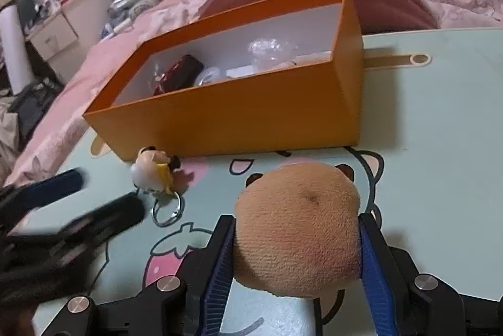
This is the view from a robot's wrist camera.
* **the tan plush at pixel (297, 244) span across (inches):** 1.7
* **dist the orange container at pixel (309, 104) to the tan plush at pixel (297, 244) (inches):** 4.0
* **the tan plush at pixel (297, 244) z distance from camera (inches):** 3.8
